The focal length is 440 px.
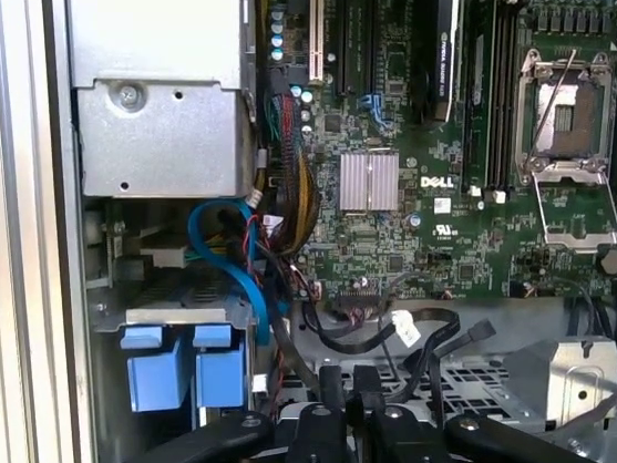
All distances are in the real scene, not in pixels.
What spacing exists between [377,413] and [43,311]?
32.4 cm

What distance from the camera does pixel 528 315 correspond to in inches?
14.38

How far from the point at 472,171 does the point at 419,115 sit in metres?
0.064

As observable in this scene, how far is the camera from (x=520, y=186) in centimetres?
34.1

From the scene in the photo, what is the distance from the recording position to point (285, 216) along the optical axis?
0.261 m

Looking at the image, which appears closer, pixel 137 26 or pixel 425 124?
pixel 137 26

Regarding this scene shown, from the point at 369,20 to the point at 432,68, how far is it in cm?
7.9

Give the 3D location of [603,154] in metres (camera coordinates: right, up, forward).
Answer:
(0.233, 0.061, 0.344)

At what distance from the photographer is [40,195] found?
33.8cm

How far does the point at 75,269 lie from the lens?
177 mm

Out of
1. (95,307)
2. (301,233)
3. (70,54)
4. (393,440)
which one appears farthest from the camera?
(301,233)

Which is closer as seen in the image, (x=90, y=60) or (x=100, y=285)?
(x=90, y=60)

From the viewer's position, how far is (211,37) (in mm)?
175

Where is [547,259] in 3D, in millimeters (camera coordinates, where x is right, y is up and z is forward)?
(187, -22, 339)

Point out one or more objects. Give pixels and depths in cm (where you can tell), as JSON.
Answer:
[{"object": "blue cable", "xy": [246, 279]}, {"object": "processor socket", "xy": [565, 110], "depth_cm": 33.6}, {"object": "motherboard", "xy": [476, 197], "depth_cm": 33.8}]

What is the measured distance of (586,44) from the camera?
333mm

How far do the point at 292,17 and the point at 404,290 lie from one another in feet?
0.714

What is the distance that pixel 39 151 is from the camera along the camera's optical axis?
335 millimetres
